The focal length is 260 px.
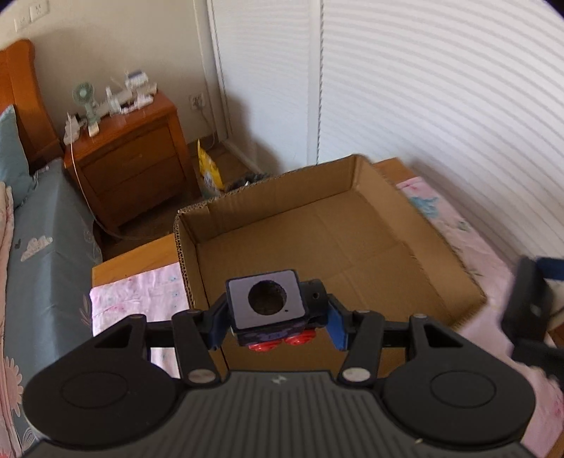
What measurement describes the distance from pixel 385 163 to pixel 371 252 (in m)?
0.211

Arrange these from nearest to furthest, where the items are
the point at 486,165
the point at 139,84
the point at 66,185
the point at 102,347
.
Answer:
the point at 102,347 < the point at 486,165 < the point at 66,185 < the point at 139,84

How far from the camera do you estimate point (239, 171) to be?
1.312 meters

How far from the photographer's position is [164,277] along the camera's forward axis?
311mm

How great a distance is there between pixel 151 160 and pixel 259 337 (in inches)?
38.85

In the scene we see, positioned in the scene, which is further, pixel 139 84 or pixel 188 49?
pixel 188 49

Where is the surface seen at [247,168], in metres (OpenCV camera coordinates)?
(-0.165, -0.353, 1.319)

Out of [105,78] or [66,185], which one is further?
[105,78]

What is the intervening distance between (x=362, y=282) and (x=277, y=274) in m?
0.184

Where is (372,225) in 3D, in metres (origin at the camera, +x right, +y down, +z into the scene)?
(0.120, -0.015, 0.327)

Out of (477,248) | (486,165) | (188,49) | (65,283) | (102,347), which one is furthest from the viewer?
(188,49)

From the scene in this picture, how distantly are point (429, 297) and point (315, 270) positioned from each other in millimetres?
136

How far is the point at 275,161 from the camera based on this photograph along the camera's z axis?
3.709 feet

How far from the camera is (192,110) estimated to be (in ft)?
4.053

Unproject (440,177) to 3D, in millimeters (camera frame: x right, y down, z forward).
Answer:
(335, -124, 465)

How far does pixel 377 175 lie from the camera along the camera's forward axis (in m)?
0.309

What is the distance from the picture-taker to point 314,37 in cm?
51.9

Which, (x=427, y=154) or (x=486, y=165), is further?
(x=427, y=154)

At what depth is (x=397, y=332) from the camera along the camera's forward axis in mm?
92

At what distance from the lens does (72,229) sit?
2.041 feet

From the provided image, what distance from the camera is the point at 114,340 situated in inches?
2.94

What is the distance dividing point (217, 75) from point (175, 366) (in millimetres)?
1339

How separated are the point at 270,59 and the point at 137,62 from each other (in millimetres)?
667
